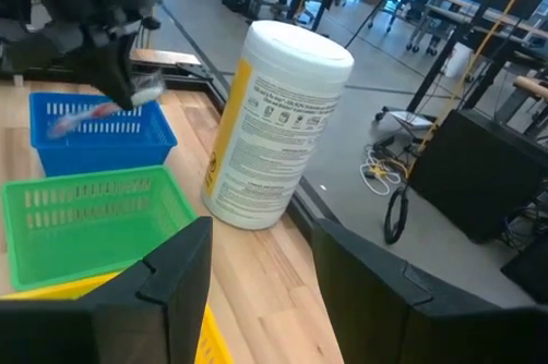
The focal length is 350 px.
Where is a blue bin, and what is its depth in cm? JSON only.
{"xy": [103, 135], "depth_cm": 48.0}
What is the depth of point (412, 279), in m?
0.066
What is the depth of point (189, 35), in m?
3.508
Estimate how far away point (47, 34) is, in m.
0.266
